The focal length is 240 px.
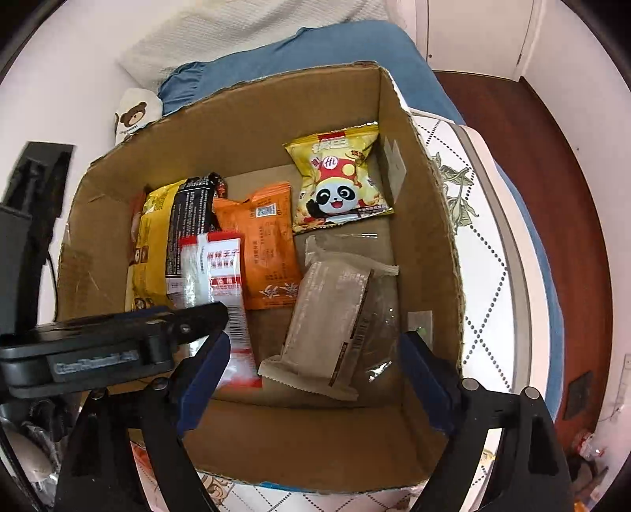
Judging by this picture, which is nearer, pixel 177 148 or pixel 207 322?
pixel 207 322

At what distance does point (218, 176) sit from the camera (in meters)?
0.227

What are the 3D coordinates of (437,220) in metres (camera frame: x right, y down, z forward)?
(0.057, -0.021, 0.101)

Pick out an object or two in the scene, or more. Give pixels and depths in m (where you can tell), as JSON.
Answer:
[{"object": "beige pack", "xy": [331, 315], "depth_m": 0.162}, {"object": "panda bag", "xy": [339, 181], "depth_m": 0.173}, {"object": "quilted white bed cover", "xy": [489, 244], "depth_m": 0.170}, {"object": "open cardboard box", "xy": [245, 130], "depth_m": 0.181}, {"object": "bear-print pillow", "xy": [134, 114], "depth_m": 0.775}, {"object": "blue blanket", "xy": [316, 51]}]

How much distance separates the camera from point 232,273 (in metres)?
0.185

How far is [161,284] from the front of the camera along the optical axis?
0.196m

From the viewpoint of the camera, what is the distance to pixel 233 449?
0.111 metres

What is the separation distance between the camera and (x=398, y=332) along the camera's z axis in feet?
0.590

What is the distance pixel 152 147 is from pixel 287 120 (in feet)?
0.436

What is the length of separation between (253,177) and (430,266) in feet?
0.654

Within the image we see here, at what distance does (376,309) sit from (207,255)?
0.478ft

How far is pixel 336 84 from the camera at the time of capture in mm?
141

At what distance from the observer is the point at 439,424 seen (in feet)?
0.213

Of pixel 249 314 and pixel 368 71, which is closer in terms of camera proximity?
pixel 368 71

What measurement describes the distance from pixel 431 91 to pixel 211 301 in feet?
2.790

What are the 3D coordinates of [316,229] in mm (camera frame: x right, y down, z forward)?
(2, -32, 208)

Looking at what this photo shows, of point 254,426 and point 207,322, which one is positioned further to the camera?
point 254,426

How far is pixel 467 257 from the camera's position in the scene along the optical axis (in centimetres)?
17.6
